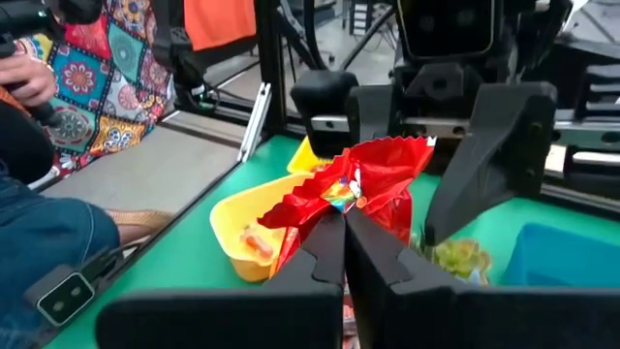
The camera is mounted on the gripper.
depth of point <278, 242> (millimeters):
404
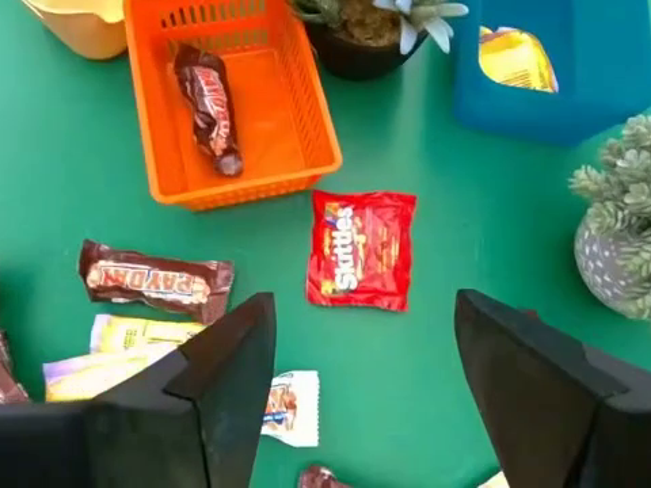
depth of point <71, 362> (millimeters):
263
